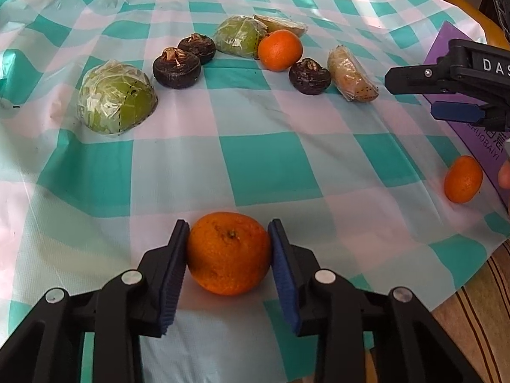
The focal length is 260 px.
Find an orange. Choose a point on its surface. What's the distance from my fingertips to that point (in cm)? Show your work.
Where the fingertips would meet: at (229, 231), depth ≈ 13.1 cm
Orange: at (229, 247), depth ≈ 9.5 cm
Ahead = object depth - fingertip depth = 9.5 - 13.1 = -3.6 cm
Right of the fingertips ≈ 0.0 cm
Down from the fingertips ≈ -0.3 cm
Straight-line distance = √(ahead² + right² + down²) = √((-3.6)² + 0.0² + (-0.3)²) = 3.6 cm
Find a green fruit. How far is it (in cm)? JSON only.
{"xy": [118, 96], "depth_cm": 15.4}
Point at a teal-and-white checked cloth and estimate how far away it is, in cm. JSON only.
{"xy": [34, 203], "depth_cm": 9.6}
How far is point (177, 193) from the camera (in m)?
0.14
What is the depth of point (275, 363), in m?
0.09
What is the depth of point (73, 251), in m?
0.10
